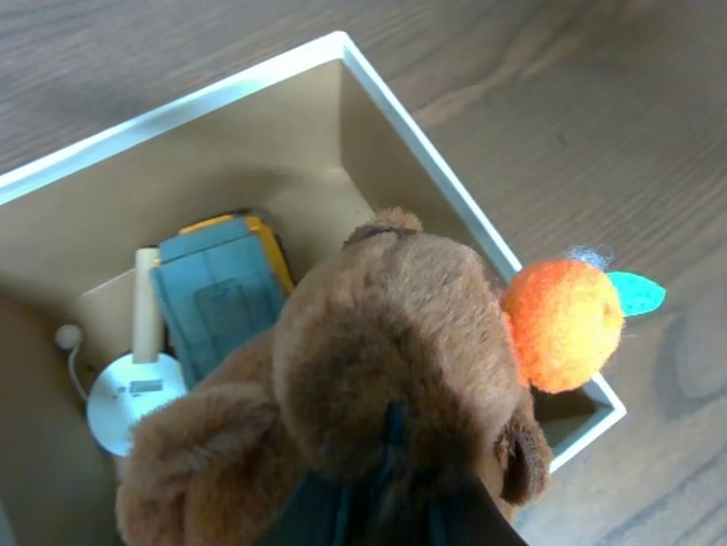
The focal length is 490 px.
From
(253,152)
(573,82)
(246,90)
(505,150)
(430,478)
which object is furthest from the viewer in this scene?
(573,82)

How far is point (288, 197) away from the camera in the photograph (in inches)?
11.21

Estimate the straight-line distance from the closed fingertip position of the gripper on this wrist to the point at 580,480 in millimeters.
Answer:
201

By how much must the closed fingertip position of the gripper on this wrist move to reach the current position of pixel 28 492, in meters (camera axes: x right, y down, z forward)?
(-0.117, 0.041, 0.075)

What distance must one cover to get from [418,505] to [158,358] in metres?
0.21

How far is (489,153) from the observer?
31.1 centimetres

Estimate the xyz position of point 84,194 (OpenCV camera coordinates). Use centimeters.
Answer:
(-10.8, -3.0, 19.3)

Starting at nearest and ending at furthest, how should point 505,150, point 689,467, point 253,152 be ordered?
point 253,152
point 689,467
point 505,150

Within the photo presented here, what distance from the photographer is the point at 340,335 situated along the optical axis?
0.266 feet

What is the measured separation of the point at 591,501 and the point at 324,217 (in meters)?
0.21

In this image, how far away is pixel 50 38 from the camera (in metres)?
0.33

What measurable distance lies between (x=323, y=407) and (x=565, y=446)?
0.402ft

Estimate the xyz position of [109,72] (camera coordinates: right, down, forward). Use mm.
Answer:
(-162, -128, 319)

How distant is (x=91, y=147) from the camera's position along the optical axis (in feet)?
0.59

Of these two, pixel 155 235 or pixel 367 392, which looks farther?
pixel 155 235

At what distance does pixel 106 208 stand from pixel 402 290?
0.17 m

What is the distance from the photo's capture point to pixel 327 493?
0.223 ft

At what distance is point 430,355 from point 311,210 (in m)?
0.22

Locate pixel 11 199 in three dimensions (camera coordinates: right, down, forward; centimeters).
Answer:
(-12.5, -2.6, 17.8)

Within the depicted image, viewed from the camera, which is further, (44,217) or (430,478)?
(44,217)

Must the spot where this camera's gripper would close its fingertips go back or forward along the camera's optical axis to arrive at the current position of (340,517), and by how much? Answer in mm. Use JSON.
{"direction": "back", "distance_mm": 32}

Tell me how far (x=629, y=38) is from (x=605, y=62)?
0.03 meters

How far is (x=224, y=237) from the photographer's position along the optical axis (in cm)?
20.4

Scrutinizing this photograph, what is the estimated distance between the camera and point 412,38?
0.34 m

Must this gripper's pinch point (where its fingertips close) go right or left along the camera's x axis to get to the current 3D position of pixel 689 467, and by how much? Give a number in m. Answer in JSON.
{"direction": "right", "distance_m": 0.170}

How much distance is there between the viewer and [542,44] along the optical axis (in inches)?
13.50

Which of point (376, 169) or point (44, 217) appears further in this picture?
point (376, 169)
